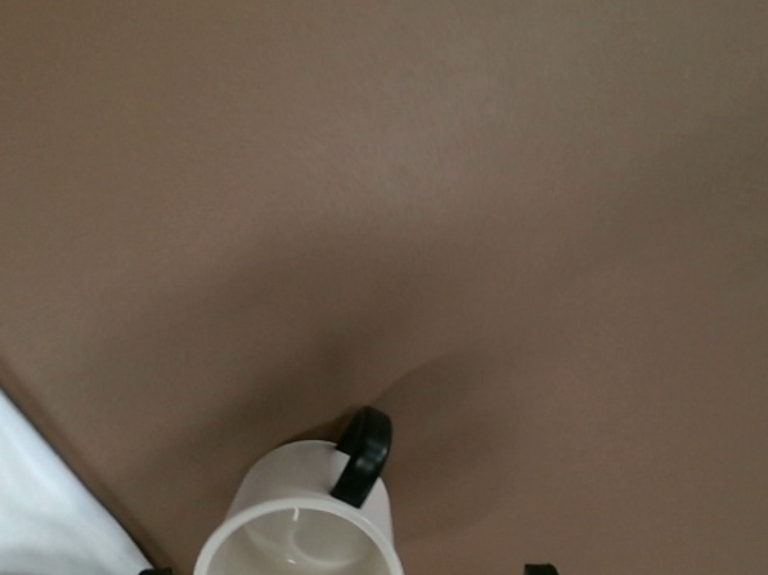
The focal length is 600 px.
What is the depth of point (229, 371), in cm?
33.1
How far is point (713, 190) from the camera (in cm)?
31.4
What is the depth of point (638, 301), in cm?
32.7
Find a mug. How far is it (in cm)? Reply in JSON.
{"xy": [298, 574], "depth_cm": 35.6}
